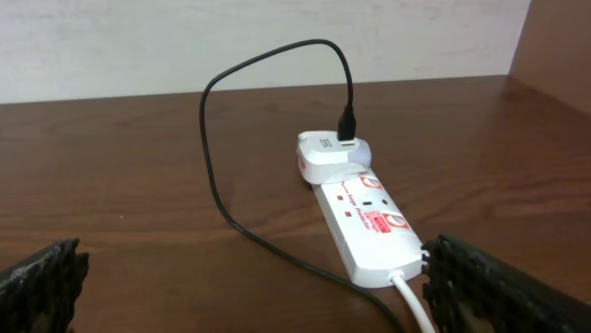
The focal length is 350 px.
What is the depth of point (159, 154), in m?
0.448
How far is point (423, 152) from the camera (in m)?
0.428
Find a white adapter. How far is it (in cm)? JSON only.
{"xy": [332, 160], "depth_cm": 33.6}
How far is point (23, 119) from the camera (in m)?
0.554
